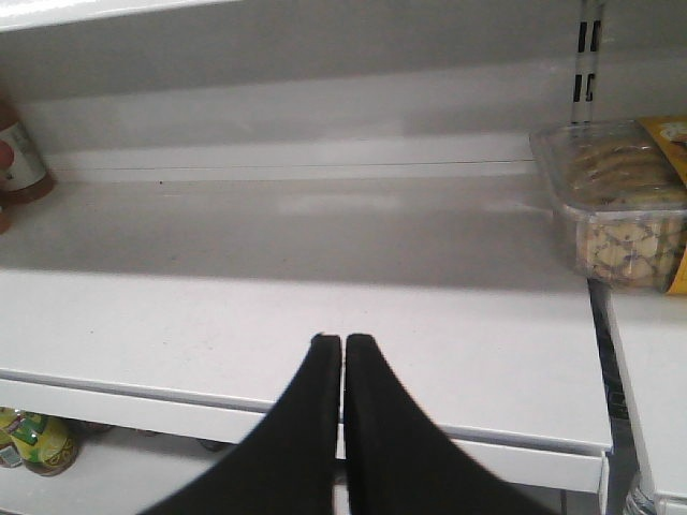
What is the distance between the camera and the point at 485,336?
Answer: The z-distance from the camera to the point at 485,336 is 16.0 inches.
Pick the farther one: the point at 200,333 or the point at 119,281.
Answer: Seen from the camera, of the point at 200,333 and the point at 119,281 the further one is the point at 119,281.
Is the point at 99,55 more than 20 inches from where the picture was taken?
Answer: yes
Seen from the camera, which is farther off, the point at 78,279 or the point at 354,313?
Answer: As for the point at 78,279 and the point at 354,313, the farther away is the point at 78,279.
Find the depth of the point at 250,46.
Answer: The distance from the camera to the point at 250,46 is 24.0 inches.
